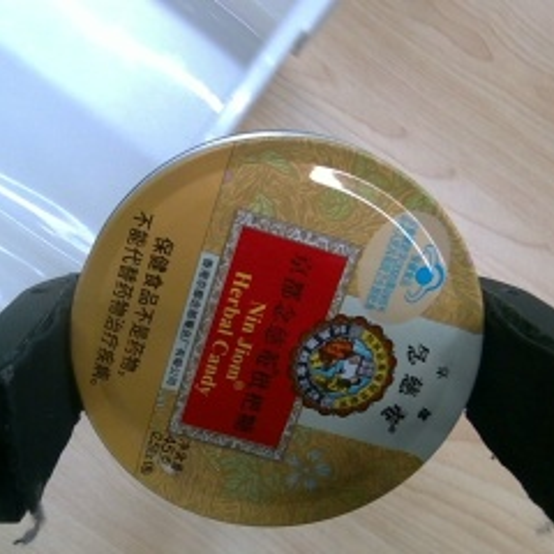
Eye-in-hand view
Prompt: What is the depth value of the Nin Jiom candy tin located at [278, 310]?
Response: 3.2 in.

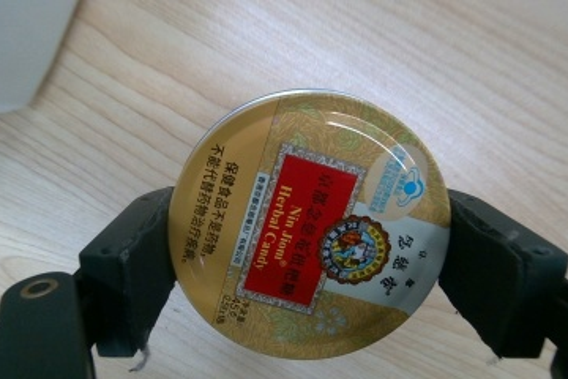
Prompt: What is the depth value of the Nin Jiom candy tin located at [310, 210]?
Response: 3.2 in.

